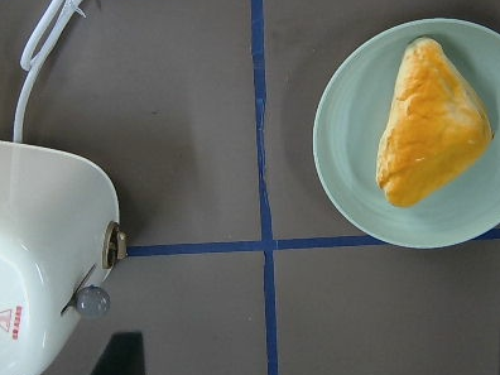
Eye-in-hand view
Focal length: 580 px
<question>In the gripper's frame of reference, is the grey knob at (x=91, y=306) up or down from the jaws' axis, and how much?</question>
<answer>Down by 3.2 in.</answer>
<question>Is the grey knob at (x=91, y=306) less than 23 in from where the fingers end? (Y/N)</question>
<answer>Y.</answer>
